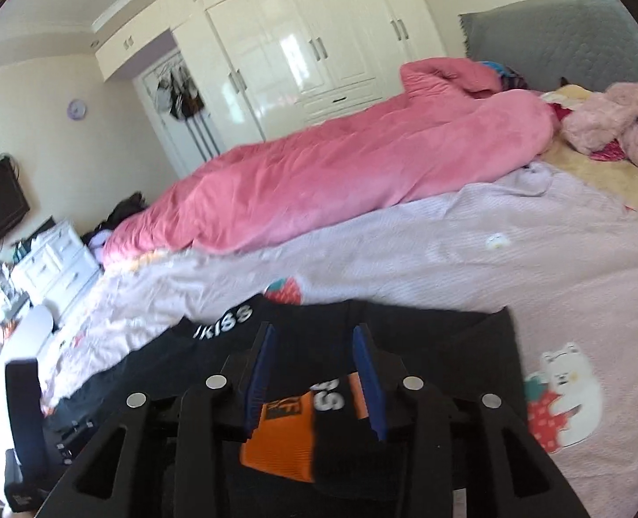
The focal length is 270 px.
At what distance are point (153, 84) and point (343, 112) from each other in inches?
95.93

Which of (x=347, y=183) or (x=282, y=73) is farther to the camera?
(x=282, y=73)

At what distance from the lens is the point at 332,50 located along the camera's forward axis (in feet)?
6.310

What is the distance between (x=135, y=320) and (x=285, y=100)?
240.1cm

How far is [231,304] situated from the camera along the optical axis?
37.7 cm

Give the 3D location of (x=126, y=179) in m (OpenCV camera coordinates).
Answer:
(-1.989, -0.842, 2.201)

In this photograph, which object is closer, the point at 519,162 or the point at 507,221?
the point at 507,221

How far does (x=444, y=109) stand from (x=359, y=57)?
2.034m

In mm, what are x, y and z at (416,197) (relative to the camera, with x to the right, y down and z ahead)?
(150, -94, 390)

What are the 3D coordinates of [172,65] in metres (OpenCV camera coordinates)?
(-1.749, -2.359, 2.295)

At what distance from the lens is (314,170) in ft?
1.356

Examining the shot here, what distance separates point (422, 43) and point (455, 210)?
8.470ft

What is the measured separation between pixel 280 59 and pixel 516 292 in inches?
103.04

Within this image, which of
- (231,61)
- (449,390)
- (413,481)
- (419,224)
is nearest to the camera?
(413,481)

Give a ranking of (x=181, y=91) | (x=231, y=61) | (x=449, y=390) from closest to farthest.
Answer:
1. (x=449, y=390)
2. (x=231, y=61)
3. (x=181, y=91)

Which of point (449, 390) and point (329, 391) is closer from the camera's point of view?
point (449, 390)

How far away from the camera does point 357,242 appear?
37.7cm

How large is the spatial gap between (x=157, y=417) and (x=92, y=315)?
0.753 meters

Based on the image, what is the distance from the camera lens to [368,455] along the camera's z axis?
152 millimetres

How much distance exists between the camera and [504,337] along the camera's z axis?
0.616 ft

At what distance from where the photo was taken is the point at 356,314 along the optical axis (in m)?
0.276

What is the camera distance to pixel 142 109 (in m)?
2.493

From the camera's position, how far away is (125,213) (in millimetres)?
1835
